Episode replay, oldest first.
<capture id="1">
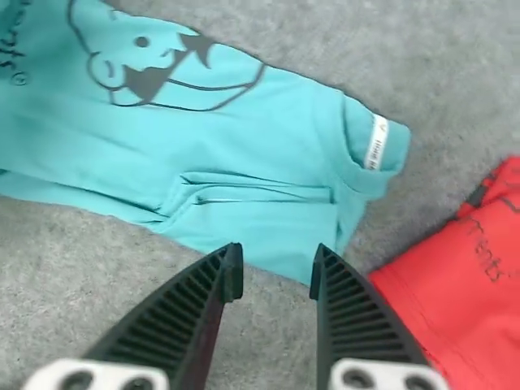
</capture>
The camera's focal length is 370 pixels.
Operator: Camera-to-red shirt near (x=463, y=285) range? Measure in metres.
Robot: 0.284 meters, roughly.
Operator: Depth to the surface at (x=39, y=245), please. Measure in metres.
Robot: Close to 0.260 meters.
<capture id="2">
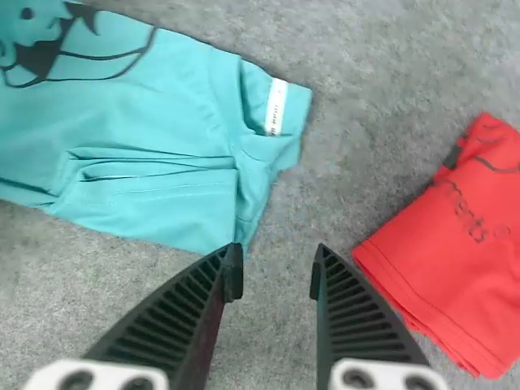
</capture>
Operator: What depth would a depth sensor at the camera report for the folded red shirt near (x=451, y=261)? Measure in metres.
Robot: About 0.281 meters from the camera.
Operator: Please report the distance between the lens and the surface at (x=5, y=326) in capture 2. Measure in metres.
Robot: 0.261 meters from the camera.
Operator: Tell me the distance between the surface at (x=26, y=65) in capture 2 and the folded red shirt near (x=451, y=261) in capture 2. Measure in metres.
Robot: It comes to 0.336 meters.
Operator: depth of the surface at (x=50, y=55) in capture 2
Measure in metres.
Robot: The surface at (x=50, y=55) in capture 2 sits about 0.249 meters away.
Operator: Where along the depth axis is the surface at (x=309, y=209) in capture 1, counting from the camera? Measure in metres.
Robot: Around 0.271 meters.
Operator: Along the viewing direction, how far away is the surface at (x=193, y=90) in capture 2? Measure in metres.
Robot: The depth is 0.257 meters.
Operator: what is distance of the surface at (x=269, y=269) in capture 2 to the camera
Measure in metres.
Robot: 0.285 meters or so.
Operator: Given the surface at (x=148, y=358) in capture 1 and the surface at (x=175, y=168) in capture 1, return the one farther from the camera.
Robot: It's the surface at (x=175, y=168) in capture 1.
